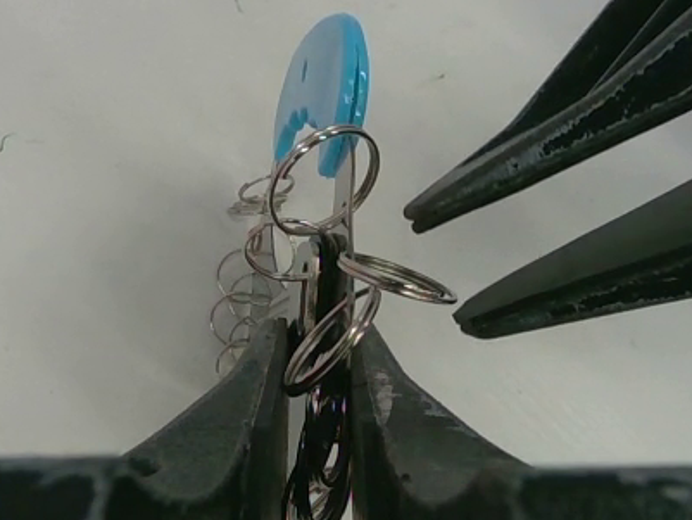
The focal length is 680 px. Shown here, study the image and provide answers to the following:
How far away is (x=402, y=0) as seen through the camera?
363 millimetres

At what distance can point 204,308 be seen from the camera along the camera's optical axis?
0.878 ft

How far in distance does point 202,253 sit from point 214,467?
0.689ft

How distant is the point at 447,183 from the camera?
11.9 centimetres

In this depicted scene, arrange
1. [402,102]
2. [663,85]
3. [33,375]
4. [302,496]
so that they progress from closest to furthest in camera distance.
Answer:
[663,85] → [302,496] → [33,375] → [402,102]

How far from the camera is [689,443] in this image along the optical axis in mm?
292

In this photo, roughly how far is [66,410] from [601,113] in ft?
0.69

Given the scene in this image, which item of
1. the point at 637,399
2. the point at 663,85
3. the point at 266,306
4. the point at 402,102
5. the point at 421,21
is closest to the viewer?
the point at 663,85

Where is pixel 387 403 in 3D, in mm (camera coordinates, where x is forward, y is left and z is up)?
(98, -6, -21)

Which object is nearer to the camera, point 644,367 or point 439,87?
point 644,367

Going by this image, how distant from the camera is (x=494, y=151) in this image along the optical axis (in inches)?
4.48

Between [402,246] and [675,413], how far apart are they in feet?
0.46

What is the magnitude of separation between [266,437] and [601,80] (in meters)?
0.09

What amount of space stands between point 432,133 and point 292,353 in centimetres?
22.1

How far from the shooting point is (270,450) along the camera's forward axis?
0.08 metres

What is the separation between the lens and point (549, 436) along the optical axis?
0.912 feet

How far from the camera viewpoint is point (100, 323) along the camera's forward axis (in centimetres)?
25.6

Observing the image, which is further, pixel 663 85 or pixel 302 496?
pixel 302 496

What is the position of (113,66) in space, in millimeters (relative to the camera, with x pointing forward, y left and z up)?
(305, 107, 89)

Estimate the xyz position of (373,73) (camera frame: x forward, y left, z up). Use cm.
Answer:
(33.7, -1.4, 9.4)

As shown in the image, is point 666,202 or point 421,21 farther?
point 421,21

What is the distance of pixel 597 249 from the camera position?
0.385ft

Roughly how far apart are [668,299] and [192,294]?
0.20 meters
